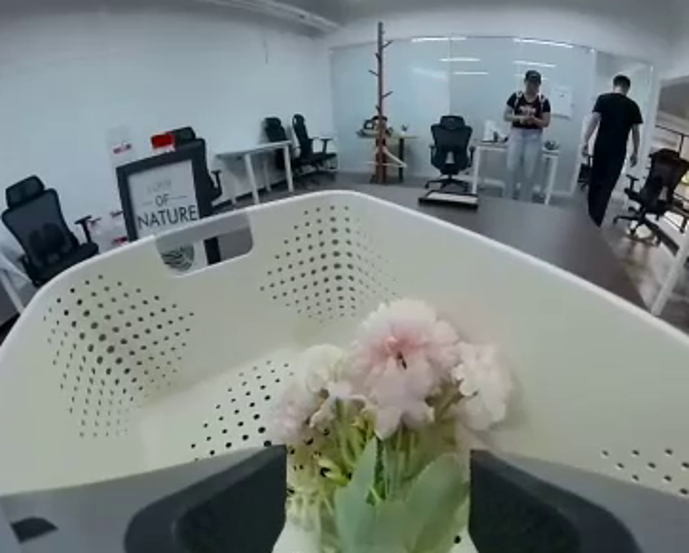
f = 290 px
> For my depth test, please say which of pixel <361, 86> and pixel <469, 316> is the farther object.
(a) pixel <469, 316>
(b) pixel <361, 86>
b
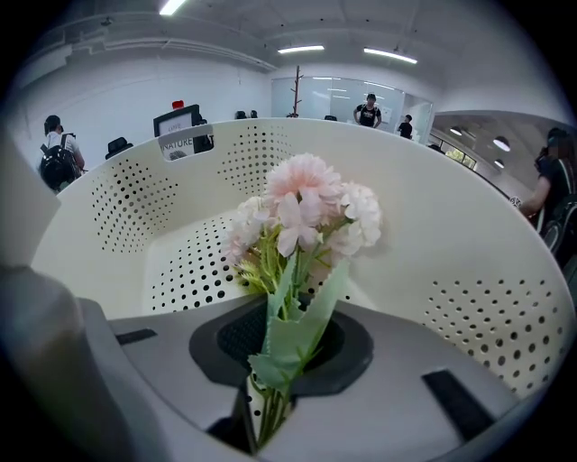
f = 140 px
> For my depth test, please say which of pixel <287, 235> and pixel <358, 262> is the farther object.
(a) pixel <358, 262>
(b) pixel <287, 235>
a
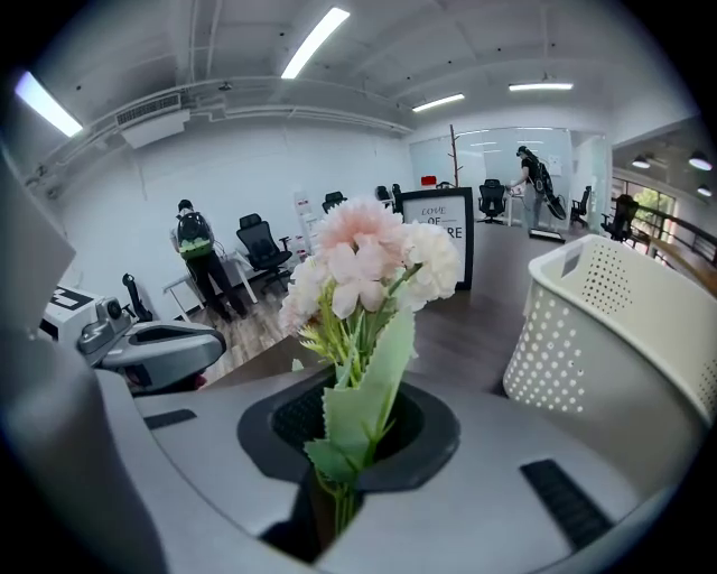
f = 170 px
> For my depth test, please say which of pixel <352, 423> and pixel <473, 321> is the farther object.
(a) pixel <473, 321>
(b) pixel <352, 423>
a
